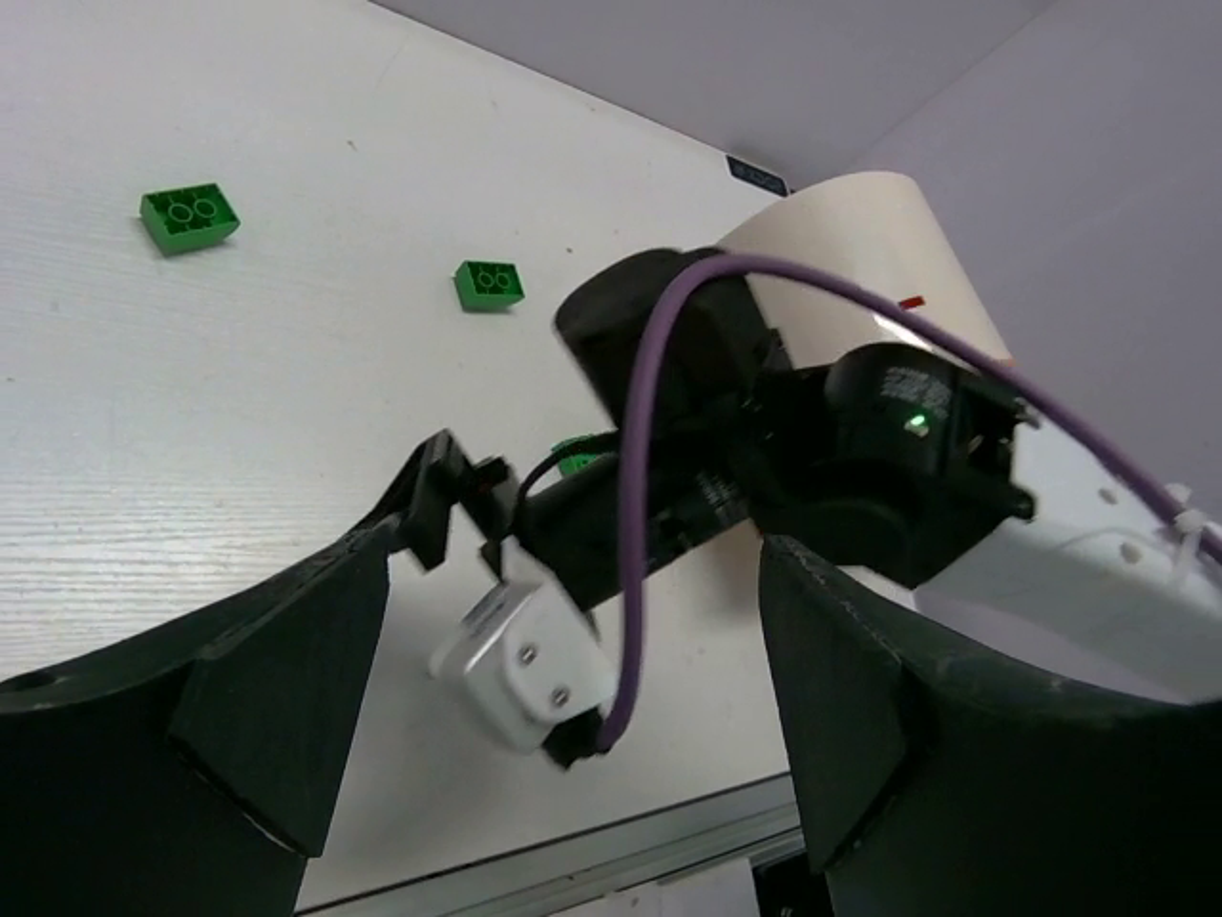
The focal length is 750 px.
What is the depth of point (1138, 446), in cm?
71.3
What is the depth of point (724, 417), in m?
0.276
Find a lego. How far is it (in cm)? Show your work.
Location: (184, 218)
Endpoints: (145, 227), (232, 208)
Apparent size = √((232 − 145)² + (227 − 208)²) = 89 px
Actual size ≈ 5.4 cm
Distance = focal length × actual size / apparent size = 750 × 5.4 / 89 = 45.5 cm
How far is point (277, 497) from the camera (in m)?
0.464
